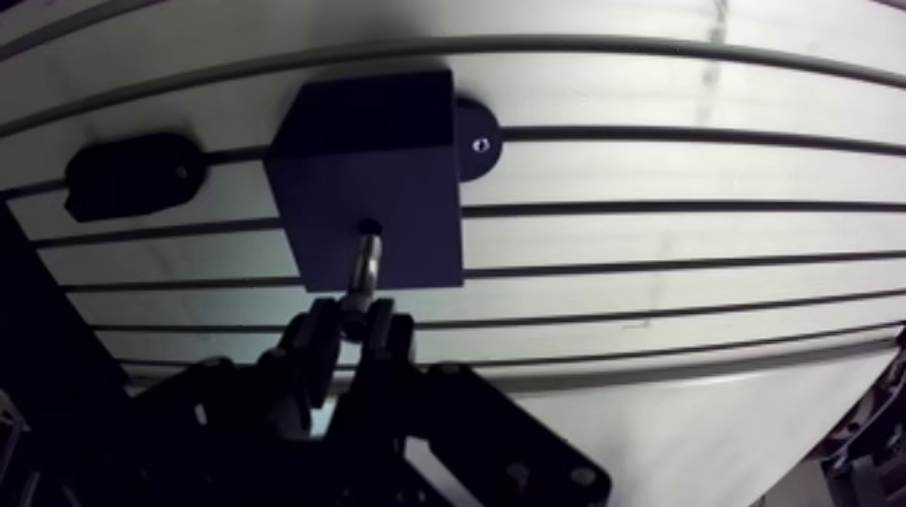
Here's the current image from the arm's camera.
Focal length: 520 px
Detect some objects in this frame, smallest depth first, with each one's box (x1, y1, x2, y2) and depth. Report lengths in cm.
- dark blue box: [264, 70, 464, 291], 18.6 cm
- black plastic part: [454, 97, 504, 182], 24.6 cm
- black plastic part: [65, 133, 208, 222], 25.2 cm

